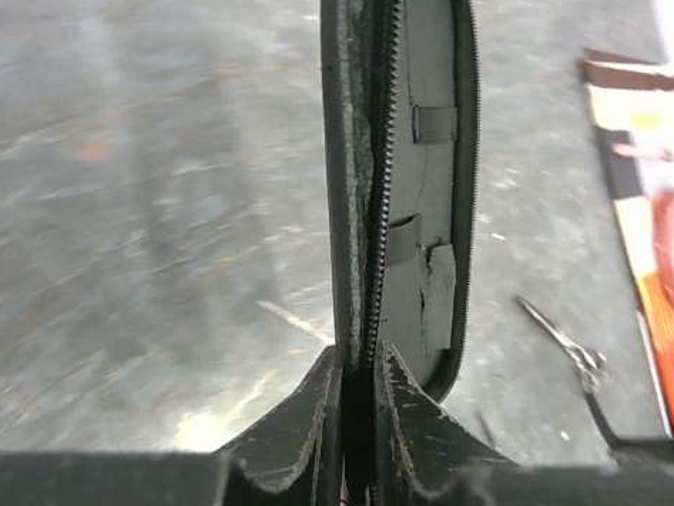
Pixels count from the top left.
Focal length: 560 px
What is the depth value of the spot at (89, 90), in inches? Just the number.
13.0
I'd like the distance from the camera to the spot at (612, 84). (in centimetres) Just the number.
70.2
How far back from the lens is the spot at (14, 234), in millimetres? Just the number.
294
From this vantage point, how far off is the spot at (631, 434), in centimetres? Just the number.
59.4
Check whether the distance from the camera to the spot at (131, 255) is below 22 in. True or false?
True
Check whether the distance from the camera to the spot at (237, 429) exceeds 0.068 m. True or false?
True
